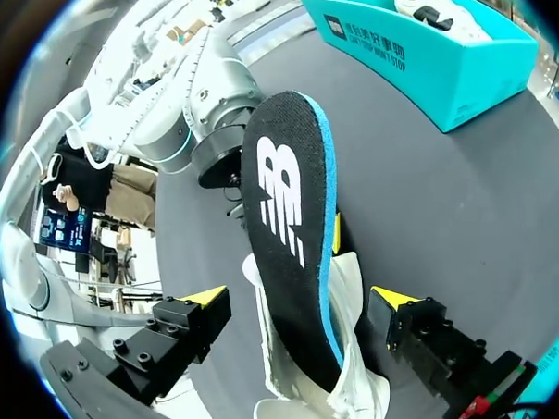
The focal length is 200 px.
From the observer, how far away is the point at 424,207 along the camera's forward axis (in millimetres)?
171

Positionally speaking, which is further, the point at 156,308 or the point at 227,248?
the point at 227,248

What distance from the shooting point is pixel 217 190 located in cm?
35.9

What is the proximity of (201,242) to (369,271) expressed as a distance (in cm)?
29.9

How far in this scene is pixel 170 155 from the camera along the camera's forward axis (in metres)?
0.280

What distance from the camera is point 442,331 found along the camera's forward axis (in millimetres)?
42

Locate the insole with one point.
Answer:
(287, 223)

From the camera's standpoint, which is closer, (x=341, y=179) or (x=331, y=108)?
(x=341, y=179)

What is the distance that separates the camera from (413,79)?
161mm

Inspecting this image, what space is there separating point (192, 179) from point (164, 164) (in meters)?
0.129

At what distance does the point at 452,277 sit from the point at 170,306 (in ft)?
0.798

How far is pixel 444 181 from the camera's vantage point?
16.2 cm

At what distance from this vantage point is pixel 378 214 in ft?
0.654

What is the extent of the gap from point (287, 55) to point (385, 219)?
456mm

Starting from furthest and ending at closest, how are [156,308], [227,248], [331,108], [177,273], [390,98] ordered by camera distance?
1. [177,273]
2. [227,248]
3. [331,108]
4. [390,98]
5. [156,308]

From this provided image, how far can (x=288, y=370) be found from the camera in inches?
5.22

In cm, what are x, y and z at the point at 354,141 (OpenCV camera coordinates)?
(9.7, -9.2, 23.5)

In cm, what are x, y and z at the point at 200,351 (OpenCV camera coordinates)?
(-4.0, 6.7, 6.9)
